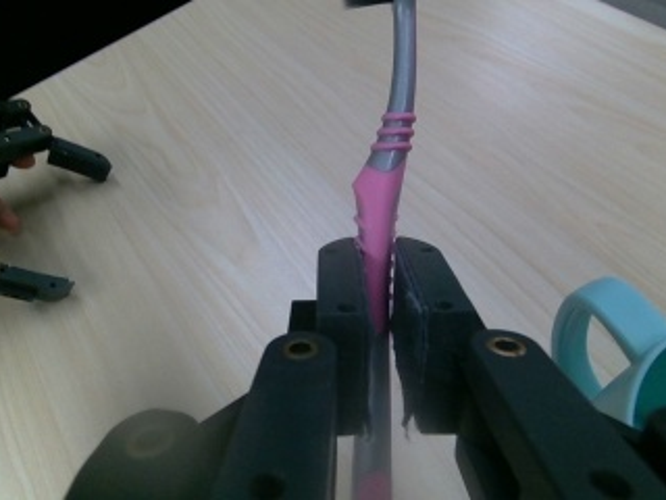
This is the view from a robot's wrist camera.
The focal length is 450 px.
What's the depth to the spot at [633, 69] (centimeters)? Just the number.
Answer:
32.5
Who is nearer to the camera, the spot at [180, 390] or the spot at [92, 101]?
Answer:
spot at [180, 390]
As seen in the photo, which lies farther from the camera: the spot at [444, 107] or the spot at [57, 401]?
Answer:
spot at [444, 107]
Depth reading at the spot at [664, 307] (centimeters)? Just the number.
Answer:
23.9
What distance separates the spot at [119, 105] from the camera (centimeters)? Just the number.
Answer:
38.5
